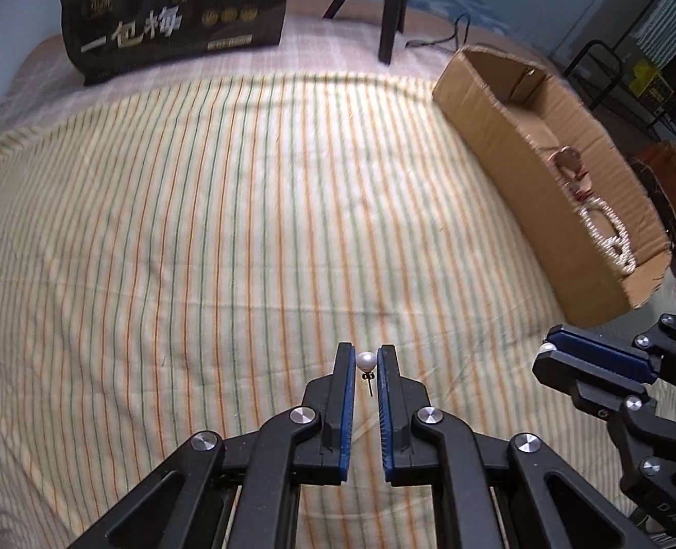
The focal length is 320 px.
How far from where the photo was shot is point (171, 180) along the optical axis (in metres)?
0.190

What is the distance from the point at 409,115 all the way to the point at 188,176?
189 millimetres

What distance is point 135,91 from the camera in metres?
0.219

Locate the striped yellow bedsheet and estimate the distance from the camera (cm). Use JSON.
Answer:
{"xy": [182, 237], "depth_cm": 17.8}

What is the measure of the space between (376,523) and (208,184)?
0.232 meters

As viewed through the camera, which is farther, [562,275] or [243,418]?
[562,275]

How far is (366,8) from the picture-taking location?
1.176 ft

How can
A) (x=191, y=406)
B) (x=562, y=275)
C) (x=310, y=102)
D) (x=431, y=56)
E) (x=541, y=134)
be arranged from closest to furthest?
1. (x=191, y=406)
2. (x=562, y=275)
3. (x=310, y=102)
4. (x=541, y=134)
5. (x=431, y=56)

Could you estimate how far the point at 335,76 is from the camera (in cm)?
25.0

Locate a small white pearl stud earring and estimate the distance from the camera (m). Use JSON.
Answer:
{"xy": [365, 361], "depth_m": 0.120}

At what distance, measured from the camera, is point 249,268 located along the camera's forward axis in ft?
0.586

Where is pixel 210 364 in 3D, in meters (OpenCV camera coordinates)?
(-0.068, 0.047, 0.155)

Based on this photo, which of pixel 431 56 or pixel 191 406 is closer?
pixel 191 406

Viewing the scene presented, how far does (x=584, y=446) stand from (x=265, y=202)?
30.0 cm

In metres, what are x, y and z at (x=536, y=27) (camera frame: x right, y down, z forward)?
(1.181, -1.542, 1.217)

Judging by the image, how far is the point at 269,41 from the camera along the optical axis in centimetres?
26.9

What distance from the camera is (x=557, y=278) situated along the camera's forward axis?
20.1cm

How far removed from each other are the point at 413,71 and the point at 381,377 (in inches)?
13.00

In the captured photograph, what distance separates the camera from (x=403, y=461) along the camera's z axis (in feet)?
0.220
